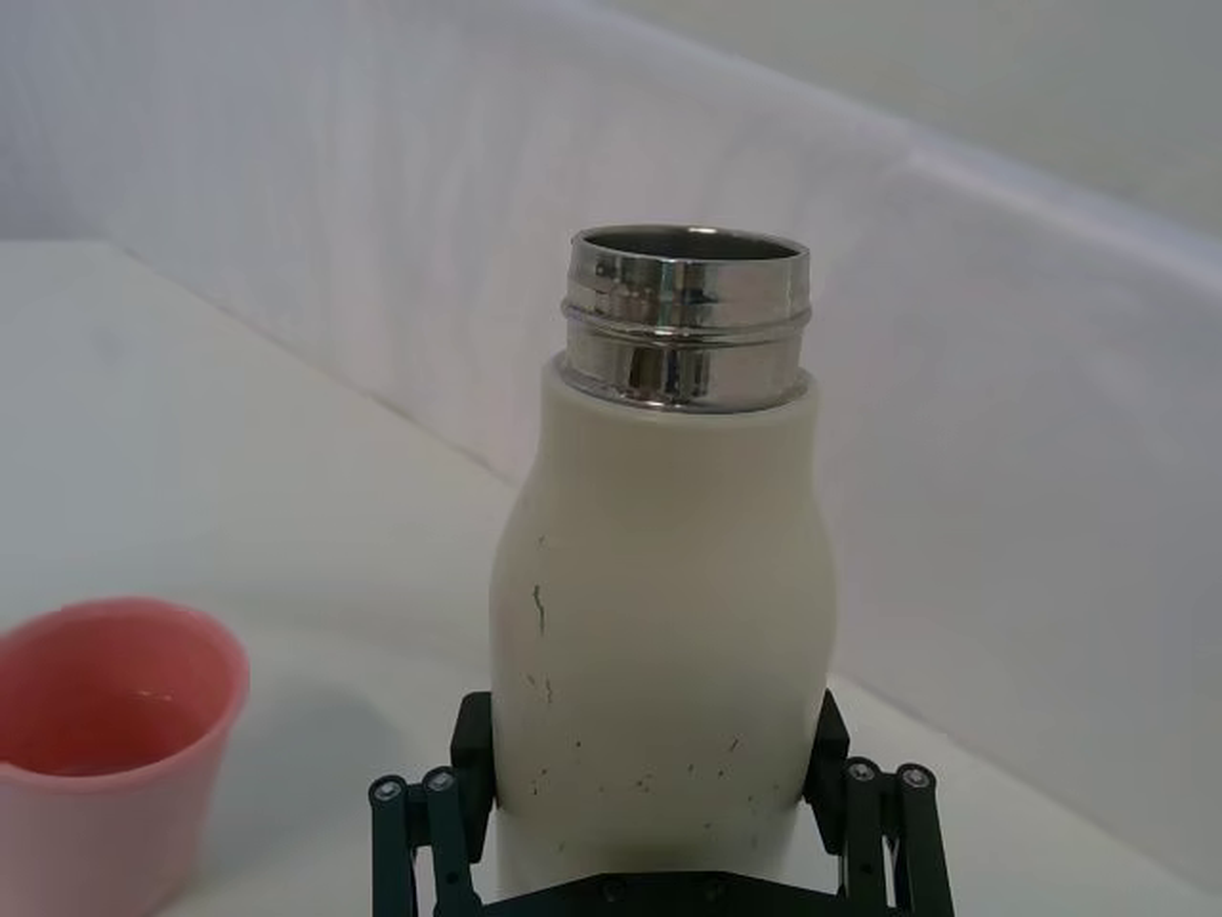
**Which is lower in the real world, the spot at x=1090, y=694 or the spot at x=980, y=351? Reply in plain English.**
It's the spot at x=1090, y=694.

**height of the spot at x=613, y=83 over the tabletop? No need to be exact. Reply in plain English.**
Its height is 27 cm.

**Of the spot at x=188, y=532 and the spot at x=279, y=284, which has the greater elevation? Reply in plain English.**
The spot at x=279, y=284 is higher.

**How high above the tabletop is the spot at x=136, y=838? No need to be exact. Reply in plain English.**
It's 5 cm up.

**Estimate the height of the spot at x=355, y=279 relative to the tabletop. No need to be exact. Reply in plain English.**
It's 9 cm up.

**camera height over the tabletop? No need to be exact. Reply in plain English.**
It's 27 cm up.

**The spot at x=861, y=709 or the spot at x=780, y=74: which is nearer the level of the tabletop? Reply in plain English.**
It's the spot at x=861, y=709.

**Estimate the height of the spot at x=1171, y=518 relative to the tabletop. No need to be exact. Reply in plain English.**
It's 18 cm up.

